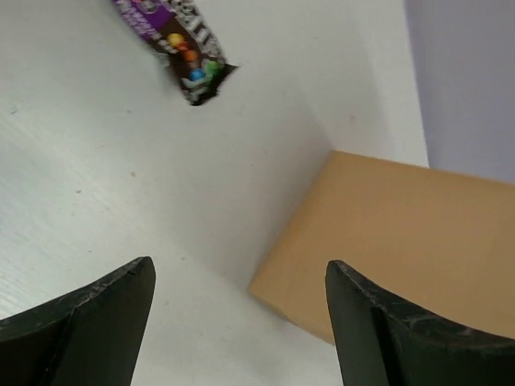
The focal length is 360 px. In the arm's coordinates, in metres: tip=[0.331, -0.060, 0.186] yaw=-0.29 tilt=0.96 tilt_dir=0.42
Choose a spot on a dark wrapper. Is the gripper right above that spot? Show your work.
Dark wrapper: pixel (170, 25)
Spot straight below the gripper: (73, 197)
Error right in the picture ≈ 0.072 m
Error up in the picture ≈ 0.116 m
Picture right, in the arm's axes = (cos(yaw), sin(yaw)) = (cos(-0.29), sin(-0.29)) = (0.958, -0.286)
Picture up, in the arm's axes = (-sin(yaw), cos(yaw)) = (0.286, 0.958)
Move = error right × picture right + error up × picture up = 0.072 × (0.958, -0.286) + 0.116 × (0.286, 0.958) = (0.102, 0.091) m
Goal = tip + move = (0.331, -0.060) + (0.102, 0.091) = (0.433, 0.031) m
Length of the move = √(0.102² + 0.091²) = 0.137 m
Lined up (within 0.02 m)? 0.137 ≥ 0.02, so no
